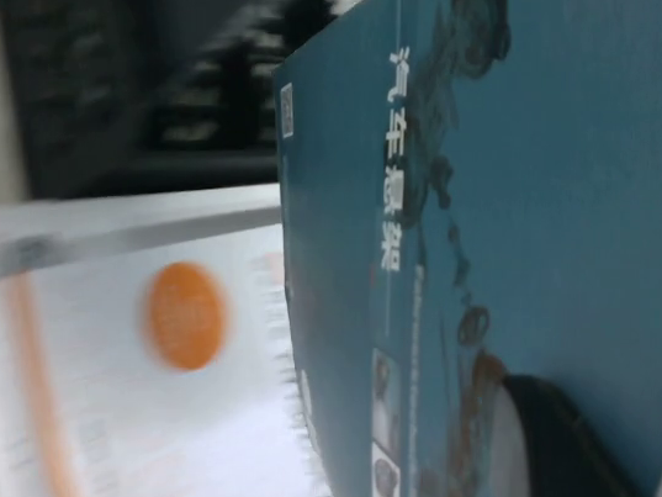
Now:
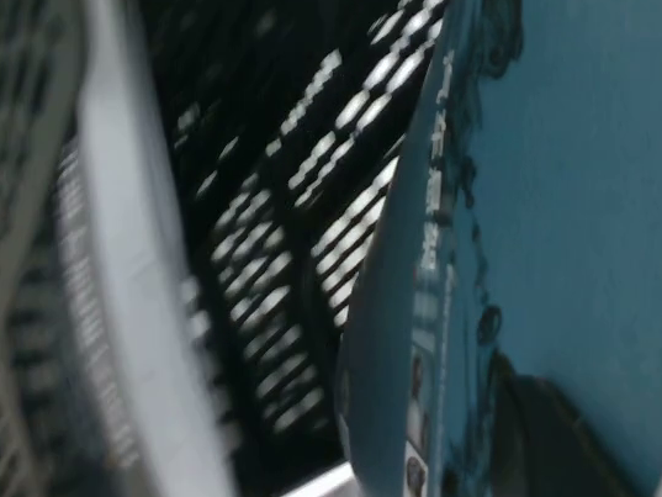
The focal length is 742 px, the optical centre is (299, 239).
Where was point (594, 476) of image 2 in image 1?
on the gripper
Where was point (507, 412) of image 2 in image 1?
on the gripper
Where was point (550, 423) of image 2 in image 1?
on the gripper
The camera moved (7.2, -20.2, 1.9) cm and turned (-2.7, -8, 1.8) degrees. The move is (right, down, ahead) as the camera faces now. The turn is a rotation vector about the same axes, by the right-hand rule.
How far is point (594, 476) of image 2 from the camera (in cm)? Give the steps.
Match in image 1: it moves with the camera, so can't triangulate
Estimated depth: about 8.2 cm
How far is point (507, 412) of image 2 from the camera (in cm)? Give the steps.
Match in image 1: it moves with the camera, so can't triangulate
Estimated depth: about 10.5 cm
